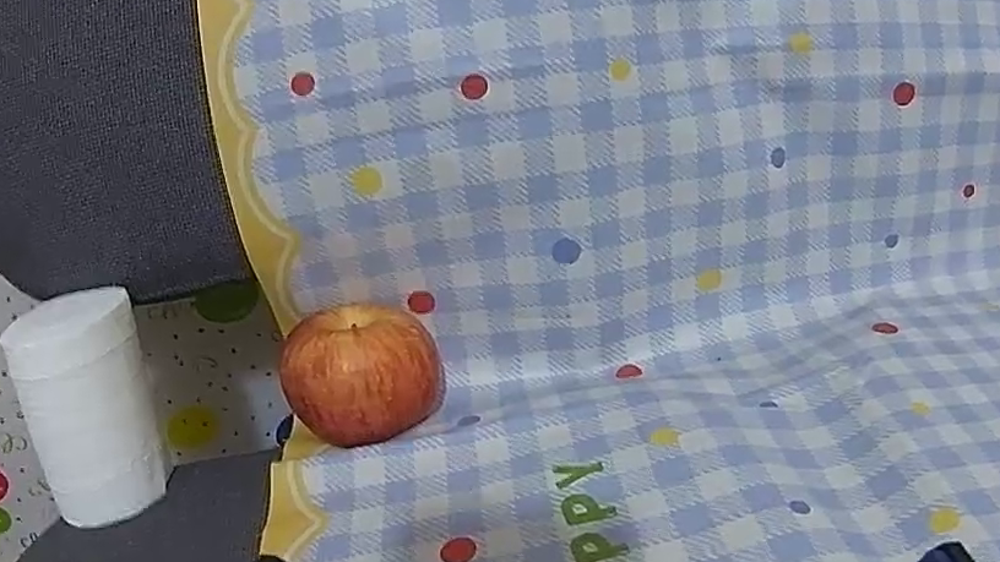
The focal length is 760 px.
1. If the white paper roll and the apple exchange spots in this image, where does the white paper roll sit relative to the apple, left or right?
right
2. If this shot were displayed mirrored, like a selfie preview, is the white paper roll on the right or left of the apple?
right
